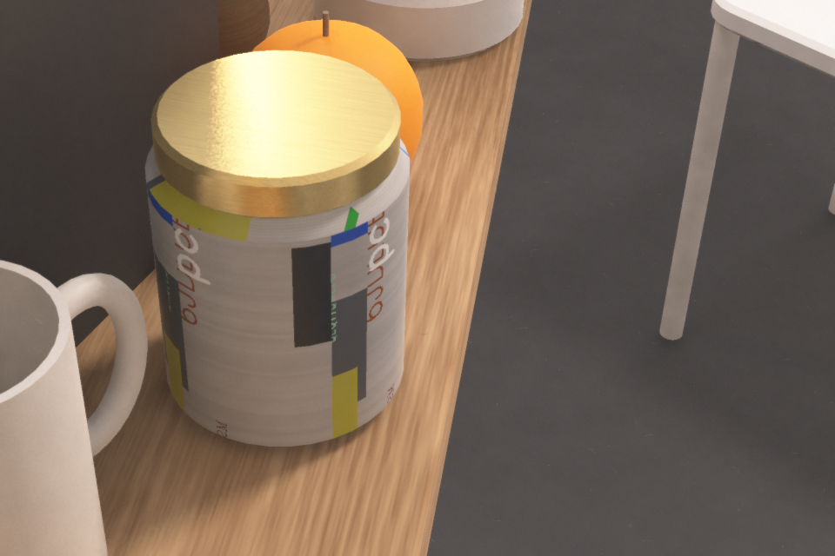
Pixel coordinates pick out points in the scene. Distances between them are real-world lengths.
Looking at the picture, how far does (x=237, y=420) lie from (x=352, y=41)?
16.9 centimetres

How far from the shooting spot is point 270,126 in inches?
17.51

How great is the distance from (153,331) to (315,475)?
0.096 metres

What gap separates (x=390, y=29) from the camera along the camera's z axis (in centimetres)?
68.5

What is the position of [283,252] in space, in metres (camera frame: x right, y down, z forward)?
(-0.040, -0.008, 0.434)

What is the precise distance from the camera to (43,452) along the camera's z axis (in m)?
0.389

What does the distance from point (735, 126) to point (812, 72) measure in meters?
0.223

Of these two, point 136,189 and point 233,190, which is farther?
point 136,189

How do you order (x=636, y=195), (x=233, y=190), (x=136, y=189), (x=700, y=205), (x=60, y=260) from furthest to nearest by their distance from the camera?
(x=636, y=195) → (x=700, y=205) → (x=136, y=189) → (x=60, y=260) → (x=233, y=190)

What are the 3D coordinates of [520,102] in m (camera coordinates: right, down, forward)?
(0.156, -0.265, 2.190)

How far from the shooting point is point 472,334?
69.66 inches

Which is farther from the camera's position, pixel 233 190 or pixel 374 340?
pixel 374 340

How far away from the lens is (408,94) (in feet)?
1.877

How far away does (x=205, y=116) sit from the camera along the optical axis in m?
0.448

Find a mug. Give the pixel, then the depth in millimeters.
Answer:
[54,409], 387 millimeters

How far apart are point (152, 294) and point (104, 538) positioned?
0.129m

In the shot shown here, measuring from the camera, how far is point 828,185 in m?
2.043

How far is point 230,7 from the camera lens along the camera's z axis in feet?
2.116
